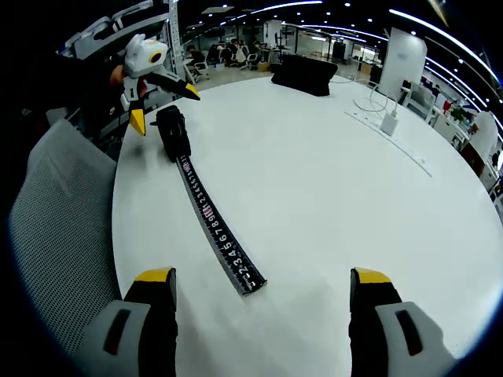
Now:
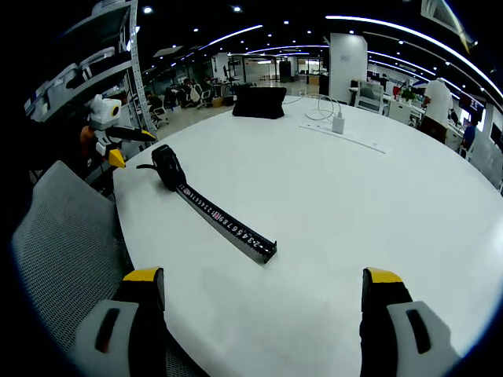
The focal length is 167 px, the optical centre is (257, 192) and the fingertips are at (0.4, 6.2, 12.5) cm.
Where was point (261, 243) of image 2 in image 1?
[248, 271]
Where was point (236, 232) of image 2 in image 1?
[223, 243]
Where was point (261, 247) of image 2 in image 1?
[247, 275]
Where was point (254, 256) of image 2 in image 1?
[237, 281]
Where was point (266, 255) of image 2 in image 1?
[251, 288]
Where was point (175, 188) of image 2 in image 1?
[176, 158]
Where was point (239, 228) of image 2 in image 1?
[228, 239]
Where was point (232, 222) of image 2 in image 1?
[222, 228]
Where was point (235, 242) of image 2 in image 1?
[219, 257]
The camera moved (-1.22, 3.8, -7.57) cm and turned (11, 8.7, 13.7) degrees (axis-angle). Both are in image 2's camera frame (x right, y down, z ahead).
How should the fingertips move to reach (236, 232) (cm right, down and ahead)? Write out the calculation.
Match in image 1: (223, 243)
Lens distortion: small
Corrected for the turn = (223, 243) rotated by (-11, -8.7, -13.7) degrees = (211, 295)
Parallax in y = 295 - 232 = 63 px
Pixels from centre = 295 - 192 = 103 px
Depth = (focal length * move down - pixels from centre * move ahead) / parallax = (167 * 3.8 - 103 * (-7.57)) / 63 = (634.6 - (-779.71)) / 63 = 1414.31 / 63 = 22.4 cm
Right of the camera ~ -3.0 cm
Down from the camera ~ 5.4 cm
From the fingertips = (right, down, depth) - fingertips = (-3.0, 5.4, 22.4) - (0.4, 6.2, 12.5) = (-3.4, -0.8, 9.9) cm
Would closing now pinch that exact spot? no
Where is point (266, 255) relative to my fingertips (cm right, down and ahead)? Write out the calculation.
Match in image 1: (251, 288)
Lens distortion: too large to triangulate
Depth ~ 18.6 cm
Right of the camera ~ 1.0 cm
Down from the camera ~ 7.3 cm
From the fingertips = (right, down, depth) - fingertips = (1.0, 7.3, 18.6) - (0.4, 6.2, 12.5) = (0.6, 1.1, 6.1) cm
Would closing now pinch that exact spot? no
